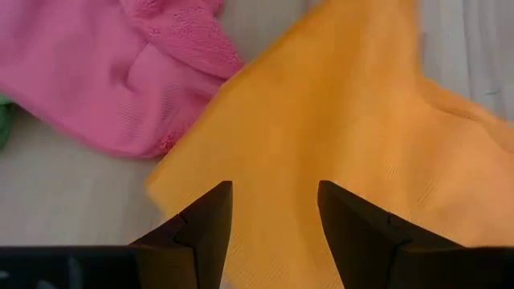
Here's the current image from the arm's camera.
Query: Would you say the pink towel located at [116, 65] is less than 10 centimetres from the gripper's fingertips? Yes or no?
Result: No
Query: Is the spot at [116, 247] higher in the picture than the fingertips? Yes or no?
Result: No
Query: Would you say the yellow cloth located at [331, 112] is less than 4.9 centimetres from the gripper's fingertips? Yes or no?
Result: No
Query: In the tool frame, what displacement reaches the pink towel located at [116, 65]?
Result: Left by 11.1 centimetres, up by 4.4 centimetres, forward by 9.8 centimetres
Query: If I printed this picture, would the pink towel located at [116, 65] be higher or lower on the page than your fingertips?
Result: Higher
